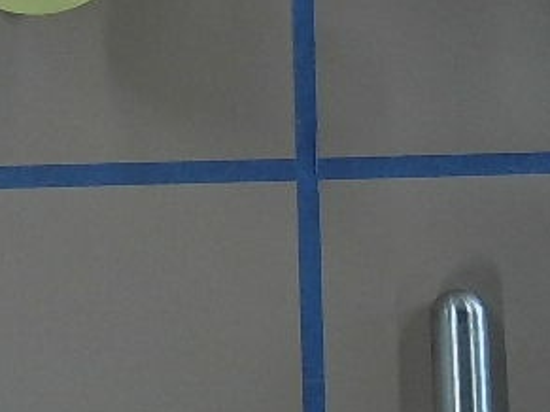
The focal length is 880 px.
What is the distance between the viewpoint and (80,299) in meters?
0.386

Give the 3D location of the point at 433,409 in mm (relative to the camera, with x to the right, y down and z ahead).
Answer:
(70, 89, 393)

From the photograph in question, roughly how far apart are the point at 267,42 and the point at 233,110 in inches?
1.34

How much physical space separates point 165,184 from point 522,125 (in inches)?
6.37

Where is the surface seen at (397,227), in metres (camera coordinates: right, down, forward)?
(0.055, 0.010, 0.392)

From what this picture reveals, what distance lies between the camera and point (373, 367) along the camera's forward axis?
392 mm

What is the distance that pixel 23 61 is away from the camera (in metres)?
0.383

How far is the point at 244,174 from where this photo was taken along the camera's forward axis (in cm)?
38.8

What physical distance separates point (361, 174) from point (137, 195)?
10.0 cm

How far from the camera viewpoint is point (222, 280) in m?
0.388

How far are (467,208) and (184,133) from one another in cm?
13.1

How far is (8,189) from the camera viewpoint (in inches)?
15.10

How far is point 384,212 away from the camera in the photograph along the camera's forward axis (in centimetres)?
39.1

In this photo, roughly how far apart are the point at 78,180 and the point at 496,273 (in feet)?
0.621

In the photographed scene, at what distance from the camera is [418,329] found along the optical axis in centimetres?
39.3

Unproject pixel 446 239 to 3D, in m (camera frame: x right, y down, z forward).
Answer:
(0.077, 0.015, 0.393)

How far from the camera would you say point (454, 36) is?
1.283ft

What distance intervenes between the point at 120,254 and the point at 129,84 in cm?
7.5
